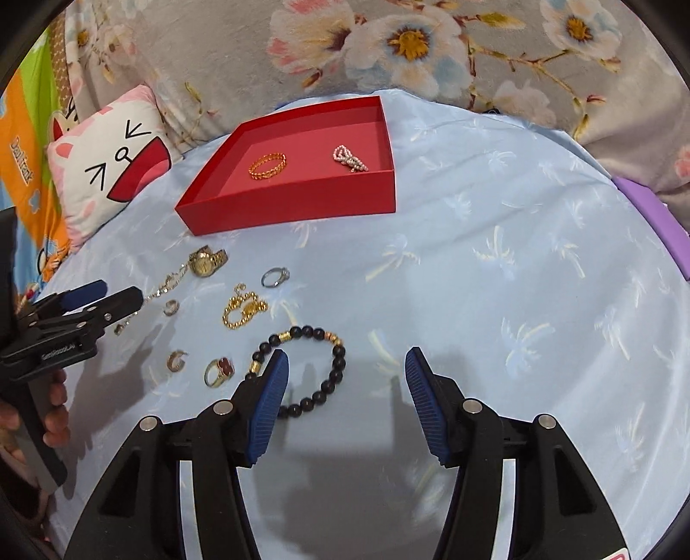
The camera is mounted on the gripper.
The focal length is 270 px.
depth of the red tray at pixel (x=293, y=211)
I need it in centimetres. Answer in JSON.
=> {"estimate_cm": 25.1}
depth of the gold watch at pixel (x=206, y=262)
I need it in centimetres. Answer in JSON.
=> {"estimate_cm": 22.5}
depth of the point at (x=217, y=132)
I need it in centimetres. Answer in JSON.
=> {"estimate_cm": 51.1}
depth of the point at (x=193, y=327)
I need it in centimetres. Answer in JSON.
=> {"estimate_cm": 19.2}
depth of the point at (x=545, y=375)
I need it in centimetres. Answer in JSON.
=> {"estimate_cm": 12.7}
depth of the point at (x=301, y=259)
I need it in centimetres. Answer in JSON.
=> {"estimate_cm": 22.5}
